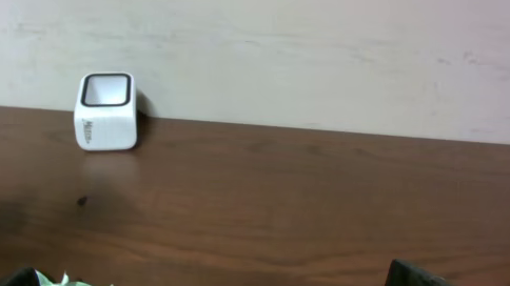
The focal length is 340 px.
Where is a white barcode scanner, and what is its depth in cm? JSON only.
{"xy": [105, 108], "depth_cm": 49.1}
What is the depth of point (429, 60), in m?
0.526
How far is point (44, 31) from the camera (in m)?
0.584
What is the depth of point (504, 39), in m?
0.499
